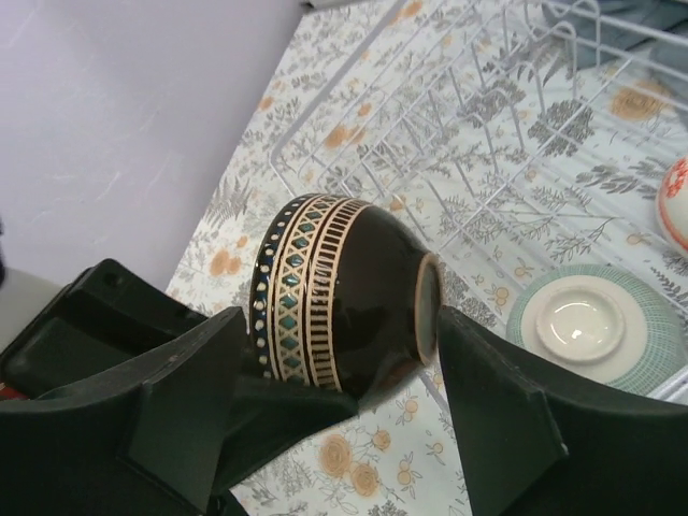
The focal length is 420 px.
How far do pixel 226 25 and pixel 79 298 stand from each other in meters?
0.725

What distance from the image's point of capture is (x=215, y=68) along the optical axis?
743 mm

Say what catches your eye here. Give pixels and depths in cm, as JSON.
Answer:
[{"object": "rack", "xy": [462, 140], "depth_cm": 45.8}, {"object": "green-rimmed bowl", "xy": [581, 323], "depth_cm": 25.5}]

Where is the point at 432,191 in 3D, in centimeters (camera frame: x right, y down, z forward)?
(9.6, -7.7, 46.0)

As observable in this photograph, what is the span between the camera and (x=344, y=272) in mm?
162

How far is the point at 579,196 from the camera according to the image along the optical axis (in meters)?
0.361

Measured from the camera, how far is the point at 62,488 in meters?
0.059

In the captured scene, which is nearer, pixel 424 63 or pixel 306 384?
pixel 306 384

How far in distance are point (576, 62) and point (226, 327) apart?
1.406 feet

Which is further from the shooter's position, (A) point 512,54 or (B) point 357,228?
(A) point 512,54

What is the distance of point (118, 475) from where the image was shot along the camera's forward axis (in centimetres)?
6.9

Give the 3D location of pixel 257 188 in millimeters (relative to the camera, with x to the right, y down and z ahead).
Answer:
(-138, -118, 672)

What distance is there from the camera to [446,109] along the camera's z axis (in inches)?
19.22

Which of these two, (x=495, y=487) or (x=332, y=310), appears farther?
(x=332, y=310)

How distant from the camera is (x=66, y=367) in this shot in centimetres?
14.6

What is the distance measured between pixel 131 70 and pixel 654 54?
680mm

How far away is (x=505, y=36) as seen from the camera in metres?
0.465

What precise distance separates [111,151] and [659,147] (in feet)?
2.335
